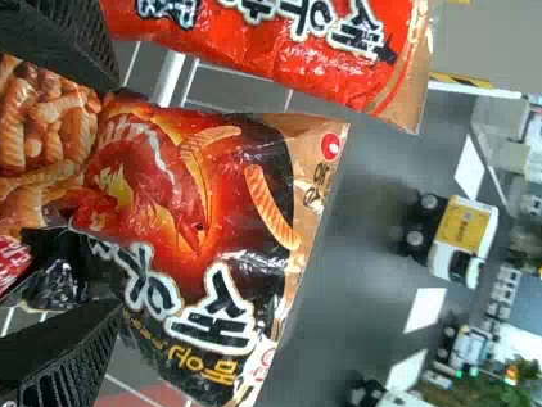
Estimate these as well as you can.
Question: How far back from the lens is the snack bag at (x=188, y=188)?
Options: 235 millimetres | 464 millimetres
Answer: 235 millimetres

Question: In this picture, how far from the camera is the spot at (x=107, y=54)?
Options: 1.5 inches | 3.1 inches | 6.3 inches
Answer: 6.3 inches

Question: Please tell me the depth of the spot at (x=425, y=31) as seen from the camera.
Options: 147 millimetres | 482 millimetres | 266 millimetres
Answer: 266 millimetres

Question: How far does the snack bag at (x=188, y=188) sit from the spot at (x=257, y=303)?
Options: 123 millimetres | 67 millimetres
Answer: 67 millimetres

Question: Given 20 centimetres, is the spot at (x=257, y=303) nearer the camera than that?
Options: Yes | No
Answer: No

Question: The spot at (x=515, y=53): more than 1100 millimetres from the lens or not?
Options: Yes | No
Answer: Yes

